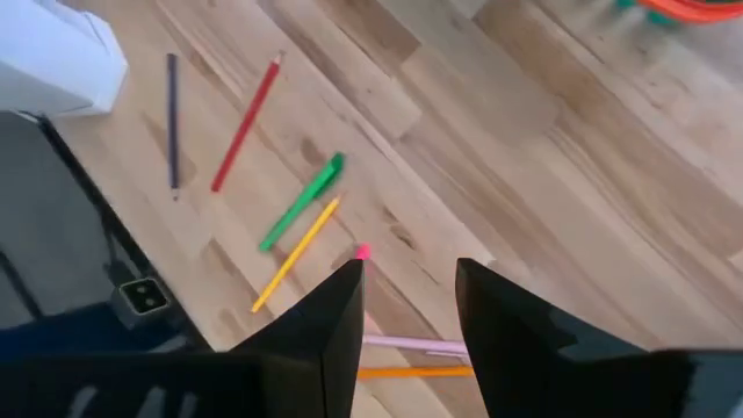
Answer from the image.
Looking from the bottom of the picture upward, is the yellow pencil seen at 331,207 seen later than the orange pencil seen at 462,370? Yes
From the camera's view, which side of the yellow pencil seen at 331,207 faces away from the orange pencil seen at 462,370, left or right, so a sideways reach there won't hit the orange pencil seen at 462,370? Left
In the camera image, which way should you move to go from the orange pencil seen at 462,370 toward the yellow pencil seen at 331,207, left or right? Left
